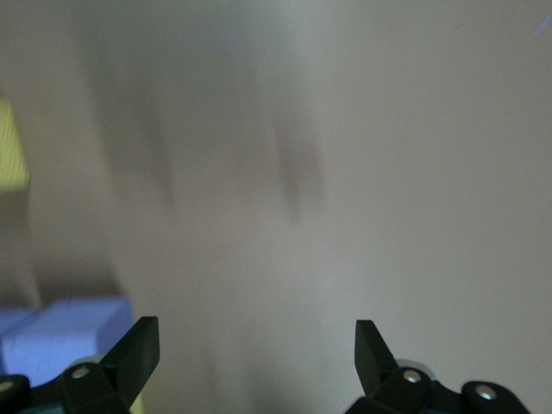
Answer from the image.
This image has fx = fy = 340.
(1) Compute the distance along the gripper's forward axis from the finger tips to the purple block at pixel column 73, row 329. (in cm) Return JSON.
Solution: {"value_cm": 5.7}
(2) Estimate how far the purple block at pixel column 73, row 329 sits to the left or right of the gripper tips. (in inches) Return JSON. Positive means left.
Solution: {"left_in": 5.0}
